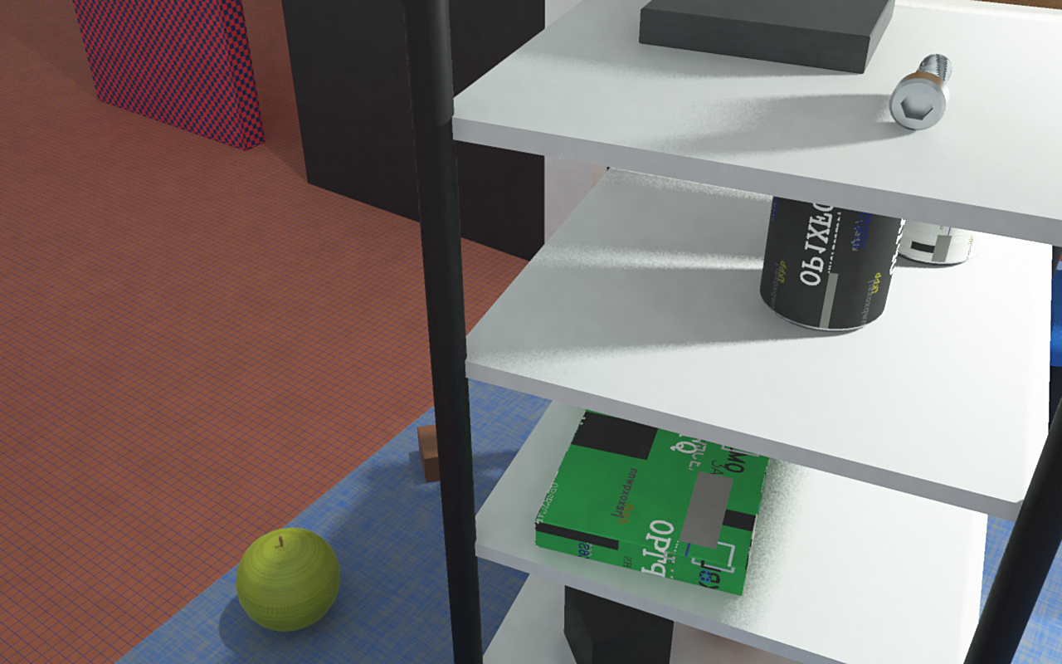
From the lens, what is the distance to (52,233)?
2.627 meters

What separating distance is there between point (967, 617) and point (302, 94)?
2.402 metres

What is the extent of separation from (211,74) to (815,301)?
8.934 ft

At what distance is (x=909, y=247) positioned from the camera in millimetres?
646

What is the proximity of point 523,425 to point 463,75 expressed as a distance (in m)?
1.512

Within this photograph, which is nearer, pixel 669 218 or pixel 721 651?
pixel 669 218

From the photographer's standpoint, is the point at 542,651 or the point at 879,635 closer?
the point at 879,635

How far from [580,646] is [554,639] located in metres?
0.043

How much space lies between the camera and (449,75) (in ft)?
1.551

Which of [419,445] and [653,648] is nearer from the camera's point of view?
[653,648]

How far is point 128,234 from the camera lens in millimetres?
2620

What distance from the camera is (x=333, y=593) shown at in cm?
77.1

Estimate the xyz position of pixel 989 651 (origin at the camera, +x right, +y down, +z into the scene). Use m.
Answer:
(0.233, 0.162, 0.512)

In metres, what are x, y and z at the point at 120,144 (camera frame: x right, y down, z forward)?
(-1.256, -0.573, 3.088)

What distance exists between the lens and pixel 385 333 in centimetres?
223.9

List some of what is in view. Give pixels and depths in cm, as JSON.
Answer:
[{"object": "block", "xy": [614, 632], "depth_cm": 69.5}]

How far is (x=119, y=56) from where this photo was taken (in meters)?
3.188

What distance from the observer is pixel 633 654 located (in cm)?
70.8
